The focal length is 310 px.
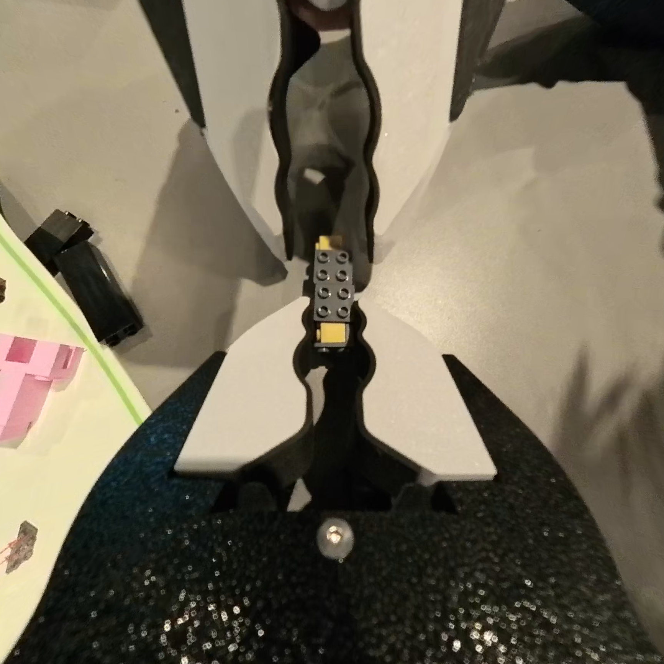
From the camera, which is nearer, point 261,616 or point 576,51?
point 261,616

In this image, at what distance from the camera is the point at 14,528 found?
119mm

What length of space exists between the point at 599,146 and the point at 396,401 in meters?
0.214

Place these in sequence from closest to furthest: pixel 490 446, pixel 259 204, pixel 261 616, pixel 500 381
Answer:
pixel 261 616 < pixel 490 446 < pixel 259 204 < pixel 500 381

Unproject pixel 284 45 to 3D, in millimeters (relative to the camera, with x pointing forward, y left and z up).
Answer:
(85, 13, 81)

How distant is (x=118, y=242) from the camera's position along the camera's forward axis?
0.150 meters

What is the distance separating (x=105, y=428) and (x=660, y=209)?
30.0 centimetres

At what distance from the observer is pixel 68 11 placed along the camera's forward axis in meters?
0.185

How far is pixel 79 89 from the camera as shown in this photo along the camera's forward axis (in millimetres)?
171

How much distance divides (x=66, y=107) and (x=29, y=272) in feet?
0.349

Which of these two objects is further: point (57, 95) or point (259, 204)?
point (57, 95)

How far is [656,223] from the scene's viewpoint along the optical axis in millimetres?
167

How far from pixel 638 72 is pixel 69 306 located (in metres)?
0.356

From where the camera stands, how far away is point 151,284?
0.146 metres

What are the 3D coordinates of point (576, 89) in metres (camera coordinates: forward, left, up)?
(0.189, -0.153, 0.152)

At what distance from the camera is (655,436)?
13.9 centimetres

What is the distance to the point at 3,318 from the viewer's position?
0.131 m

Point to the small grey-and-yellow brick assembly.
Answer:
(333, 294)
